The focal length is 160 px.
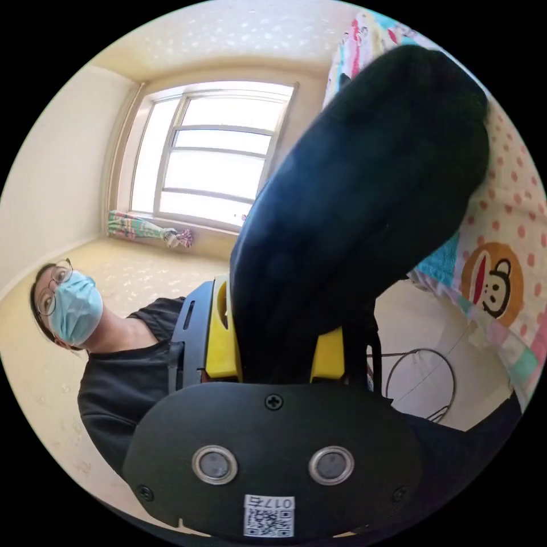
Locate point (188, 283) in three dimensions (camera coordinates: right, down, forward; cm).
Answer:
(-72.5, 2.8, 122.7)

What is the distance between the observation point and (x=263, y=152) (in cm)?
143.4

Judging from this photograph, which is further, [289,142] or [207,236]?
[207,236]

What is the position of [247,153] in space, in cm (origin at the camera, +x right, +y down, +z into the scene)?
(-30.3, -137.6, 141.0)

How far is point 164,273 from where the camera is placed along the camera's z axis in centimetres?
123.5

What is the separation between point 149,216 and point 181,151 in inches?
36.56

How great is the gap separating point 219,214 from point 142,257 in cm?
99.3

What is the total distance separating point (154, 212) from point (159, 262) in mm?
919

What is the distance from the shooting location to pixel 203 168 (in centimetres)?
149.5

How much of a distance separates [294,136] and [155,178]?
5.887 ft

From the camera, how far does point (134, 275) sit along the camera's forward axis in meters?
1.06

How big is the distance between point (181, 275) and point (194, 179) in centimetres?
118.9

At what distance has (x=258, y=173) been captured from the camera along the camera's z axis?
1.54m

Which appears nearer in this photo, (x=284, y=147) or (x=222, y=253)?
(x=284, y=147)

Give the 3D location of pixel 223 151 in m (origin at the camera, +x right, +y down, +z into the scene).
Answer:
(-0.572, -1.436, 1.394)

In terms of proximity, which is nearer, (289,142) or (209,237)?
(289,142)

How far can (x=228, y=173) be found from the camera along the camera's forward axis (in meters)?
1.53

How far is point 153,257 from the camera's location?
141.3 centimetres

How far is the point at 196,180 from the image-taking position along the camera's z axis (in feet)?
5.11

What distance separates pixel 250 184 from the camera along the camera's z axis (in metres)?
1.59

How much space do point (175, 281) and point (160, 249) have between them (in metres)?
0.74
